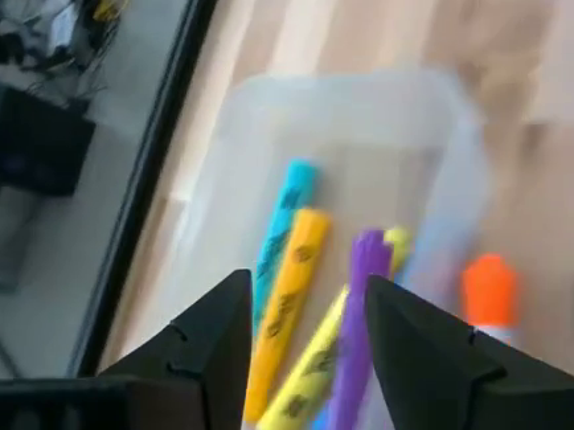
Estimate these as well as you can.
> Suppose I mirror this picture across its vertical axis. Would the orange marker at x=488, y=279 then appear on the right or left?
left
> For a vector drawn from the yellow marker at x=312, y=221 to the orange marker at x=488, y=279 in image coordinates, does its horizontal component point left or right?
right
